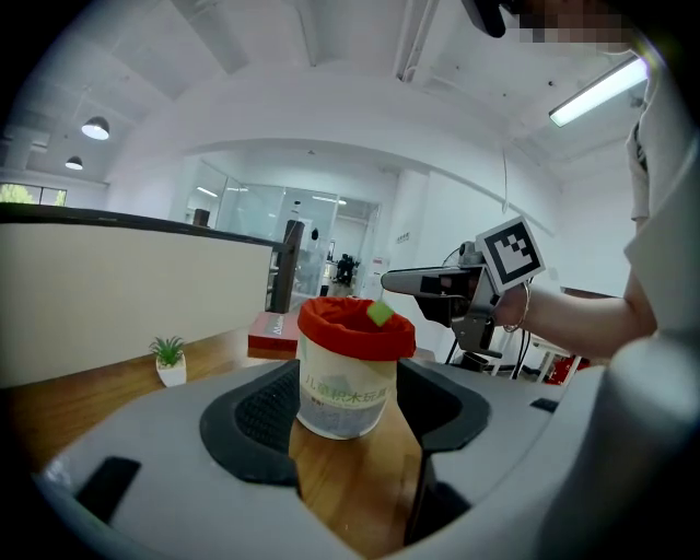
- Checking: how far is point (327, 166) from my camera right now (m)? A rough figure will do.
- ~3.1m
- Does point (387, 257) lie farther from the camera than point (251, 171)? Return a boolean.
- False
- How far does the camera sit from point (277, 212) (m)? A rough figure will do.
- ~3.4m
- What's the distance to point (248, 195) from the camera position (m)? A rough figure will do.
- ~3.3m
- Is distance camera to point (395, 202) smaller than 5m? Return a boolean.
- True
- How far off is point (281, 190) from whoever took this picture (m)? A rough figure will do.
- ~3.3m
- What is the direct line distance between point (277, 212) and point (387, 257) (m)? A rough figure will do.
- ~2.6m
